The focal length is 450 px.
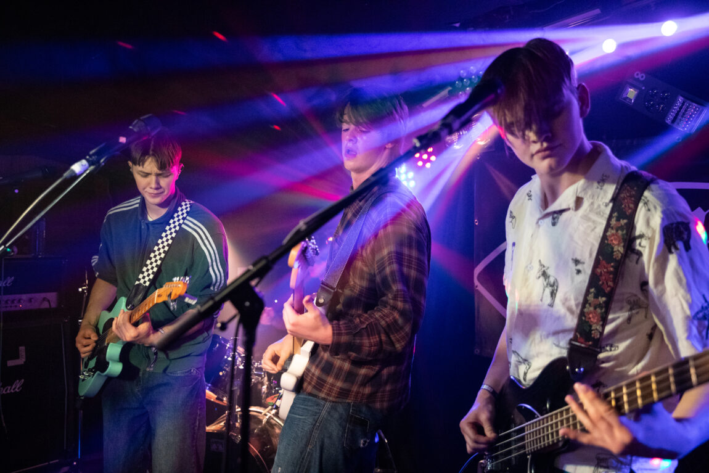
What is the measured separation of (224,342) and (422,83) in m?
3.24

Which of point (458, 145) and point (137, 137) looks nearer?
point (137, 137)

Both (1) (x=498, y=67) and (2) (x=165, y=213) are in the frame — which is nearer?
(1) (x=498, y=67)

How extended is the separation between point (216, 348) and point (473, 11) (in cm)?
394

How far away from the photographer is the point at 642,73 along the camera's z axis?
115 inches

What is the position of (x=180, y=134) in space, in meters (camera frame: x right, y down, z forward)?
(-2.03, -1.19, 5.23)

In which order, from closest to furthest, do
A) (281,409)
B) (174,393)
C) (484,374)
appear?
(281,409), (174,393), (484,374)

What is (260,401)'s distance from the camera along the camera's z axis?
13.9 ft

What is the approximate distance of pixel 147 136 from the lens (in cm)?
234

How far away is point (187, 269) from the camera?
10.2ft

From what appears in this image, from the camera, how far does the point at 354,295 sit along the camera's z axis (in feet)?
6.75

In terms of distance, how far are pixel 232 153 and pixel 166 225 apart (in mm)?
2744

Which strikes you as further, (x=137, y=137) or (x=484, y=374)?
(x=484, y=374)

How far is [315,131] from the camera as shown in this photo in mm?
5363

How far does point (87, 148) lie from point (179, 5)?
2.38 m

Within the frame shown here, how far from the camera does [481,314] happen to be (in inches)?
146

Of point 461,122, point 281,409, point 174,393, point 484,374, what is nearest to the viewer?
point 461,122

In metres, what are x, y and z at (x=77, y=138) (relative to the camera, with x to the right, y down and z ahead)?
(-3.08, -1.09, 4.98)

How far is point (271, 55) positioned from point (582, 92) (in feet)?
11.7

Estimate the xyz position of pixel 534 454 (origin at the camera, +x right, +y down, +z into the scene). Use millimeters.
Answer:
(584, 704, 1449)

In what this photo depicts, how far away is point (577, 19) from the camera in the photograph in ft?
9.63

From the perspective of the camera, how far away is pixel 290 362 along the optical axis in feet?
7.71

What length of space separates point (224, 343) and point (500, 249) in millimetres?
2893
